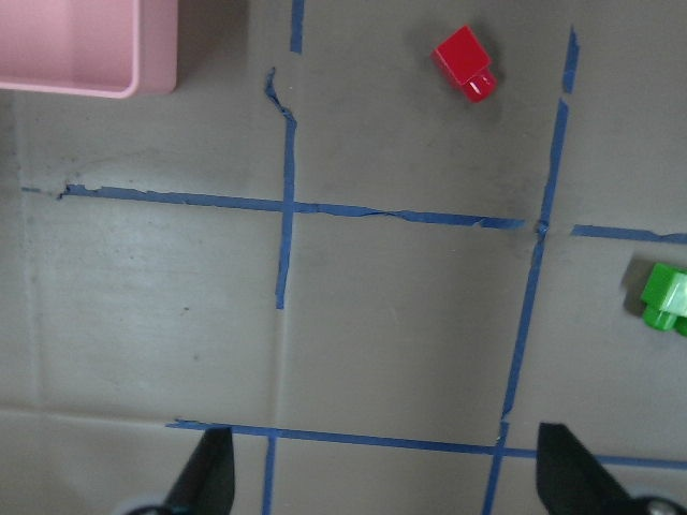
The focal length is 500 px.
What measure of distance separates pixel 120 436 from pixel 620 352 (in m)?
0.52

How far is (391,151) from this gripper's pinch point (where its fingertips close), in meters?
0.33

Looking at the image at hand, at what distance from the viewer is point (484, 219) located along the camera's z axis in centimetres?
46.5

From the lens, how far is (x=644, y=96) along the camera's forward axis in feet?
1.43

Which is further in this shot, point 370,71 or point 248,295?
point 248,295

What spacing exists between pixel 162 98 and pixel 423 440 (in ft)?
1.38

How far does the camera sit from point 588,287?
479 millimetres

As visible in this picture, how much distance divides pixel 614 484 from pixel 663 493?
0.55 meters

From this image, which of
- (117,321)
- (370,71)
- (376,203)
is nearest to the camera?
(370,71)

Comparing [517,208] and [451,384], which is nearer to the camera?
[517,208]

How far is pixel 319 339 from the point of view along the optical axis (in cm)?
49.8

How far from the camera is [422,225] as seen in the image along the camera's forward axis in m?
0.47

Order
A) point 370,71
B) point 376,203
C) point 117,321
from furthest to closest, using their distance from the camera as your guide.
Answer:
point 117,321 > point 376,203 > point 370,71

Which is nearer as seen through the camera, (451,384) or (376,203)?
(376,203)

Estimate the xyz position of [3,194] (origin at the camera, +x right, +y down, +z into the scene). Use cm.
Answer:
(-32.1, -5.9, 46.7)

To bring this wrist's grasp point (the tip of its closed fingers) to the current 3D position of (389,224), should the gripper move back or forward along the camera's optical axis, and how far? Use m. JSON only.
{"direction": "forward", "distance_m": 0.308}

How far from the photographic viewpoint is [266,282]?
484mm

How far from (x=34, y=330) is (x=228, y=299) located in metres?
0.20

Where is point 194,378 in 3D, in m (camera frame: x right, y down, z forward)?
(-0.154, 0.124, 0.511)

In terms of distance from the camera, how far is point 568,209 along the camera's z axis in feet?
1.51

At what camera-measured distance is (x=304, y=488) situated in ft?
1.77

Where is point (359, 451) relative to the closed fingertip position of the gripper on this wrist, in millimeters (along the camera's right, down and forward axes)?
(2, 148, 368)

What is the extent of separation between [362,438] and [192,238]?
269 mm

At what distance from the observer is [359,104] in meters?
0.44

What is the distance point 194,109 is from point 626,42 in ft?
1.24

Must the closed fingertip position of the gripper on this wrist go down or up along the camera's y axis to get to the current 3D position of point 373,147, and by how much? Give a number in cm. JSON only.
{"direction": "up", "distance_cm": 15.7}

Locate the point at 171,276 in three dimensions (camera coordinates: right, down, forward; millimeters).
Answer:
(-169, 18, 484)
